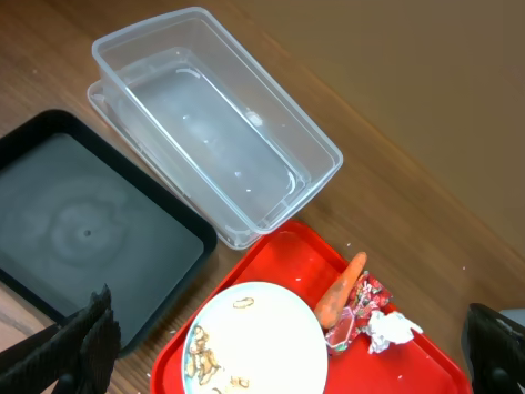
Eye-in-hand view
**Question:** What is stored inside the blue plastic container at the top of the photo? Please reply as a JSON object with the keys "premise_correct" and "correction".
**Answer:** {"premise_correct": false, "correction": "The plastic container at the top is clear rather than blue, and it appears to be empty."}

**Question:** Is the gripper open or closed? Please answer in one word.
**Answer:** Open

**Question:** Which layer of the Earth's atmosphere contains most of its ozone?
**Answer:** The stratosphere

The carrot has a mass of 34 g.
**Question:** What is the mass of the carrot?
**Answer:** The mass of the carrot is 34 g.

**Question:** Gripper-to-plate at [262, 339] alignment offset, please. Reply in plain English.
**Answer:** I'd say 36 millimeters to the left and 295 millimeters down.

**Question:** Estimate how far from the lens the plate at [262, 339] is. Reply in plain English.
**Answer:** The depth is 459 millimeters.

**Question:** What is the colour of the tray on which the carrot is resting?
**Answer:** The tray is red.

